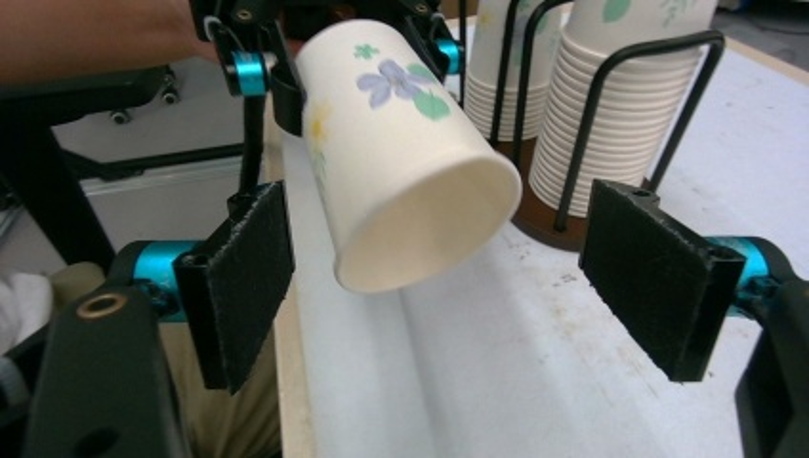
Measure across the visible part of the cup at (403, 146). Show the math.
Physical size ≈ 5.5 cm
Endpoints: (313, 168), (476, 130)
Size in the image = √((476 - 313)² + (168 - 130)²) = 167 px
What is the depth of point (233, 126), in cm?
168.9
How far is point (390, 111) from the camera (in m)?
0.125
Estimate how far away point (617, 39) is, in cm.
19.9
